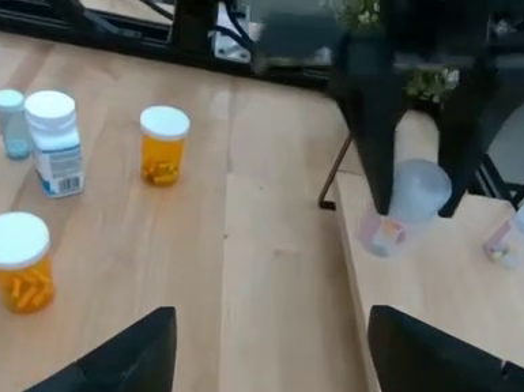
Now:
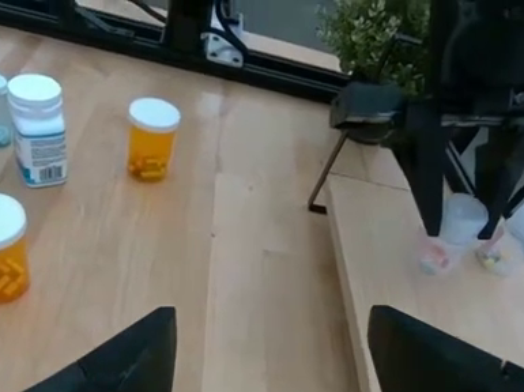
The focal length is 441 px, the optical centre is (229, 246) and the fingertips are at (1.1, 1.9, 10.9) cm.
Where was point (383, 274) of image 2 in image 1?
[390, 273]
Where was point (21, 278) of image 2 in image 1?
[46, 288]
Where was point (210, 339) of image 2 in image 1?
[225, 341]
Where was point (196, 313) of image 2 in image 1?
[211, 316]
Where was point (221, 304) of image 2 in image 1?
[234, 305]
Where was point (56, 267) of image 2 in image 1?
[78, 275]
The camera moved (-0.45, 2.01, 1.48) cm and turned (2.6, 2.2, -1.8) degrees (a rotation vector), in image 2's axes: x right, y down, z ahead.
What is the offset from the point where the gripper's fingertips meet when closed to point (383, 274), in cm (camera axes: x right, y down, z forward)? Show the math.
Match in image 1: (390, 273)
Lens distortion: small
Corrected for the turn = (390, 273) rotated by (-2.6, -2.2, 1.8) degrees = (370, 297)
Parallax in y = 297 - 274 = 23 px
Pixels from centre = 297 - 246 = 51 px
Depth = (focal length * move down - pixels from centre * move ahead) / parallax = (441 * 2.01 - 51 * 1.48) / 23 = (886.41 - 75.48) / 23 = 810.93 / 23 = 35.3 cm
Right of the camera = (x - centre x) * depth / focal length = (383 - 229) * 35.3 / 441 = 12.3 cm
Down from the camera = (y - centre y) * depth / focal length = (274 - 246) * 35.3 / 441 = 2.2 cm
Offset = (right, down, depth) - fingertips = (12.3, 2.2, 35.3) - (1.1, 1.9, 10.9) = (11.2, 0.3, 24.4) cm
Between the fingers? no
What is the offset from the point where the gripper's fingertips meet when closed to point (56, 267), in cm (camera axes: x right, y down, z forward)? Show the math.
Match in image 1: (78, 275)
Lens distortion: small
Corrected for the turn = (78, 275) rotated by (-2.6, -2.2, 1.8) degrees = (57, 291)
Parallax in y = 291 - 267 = 24 px
Pixels from centre = 291 - 246 = 45 px
Depth = (focal length * move down - pixels from centre * move ahead) / parallax = (441 * 2.01 - 45 * 1.48) / 24 = (886.41 - 66.6) / 24 = 819.81 / 24 = 34.2 cm
Right of the camera = (x - centre x) * depth / focal length = (56 - 229) * 34.2 / 441 = -13.4 cm
Down from the camera = (y - centre y) * depth / focal length = (267 - 246) * 34.2 / 441 = 1.6 cm
Offset = (right, down, depth) - fingertips = (-13.4, 1.6, 34.2) - (1.1, 1.9, 10.9) = (-14.5, -0.3, 23.3) cm
Between the fingers? no
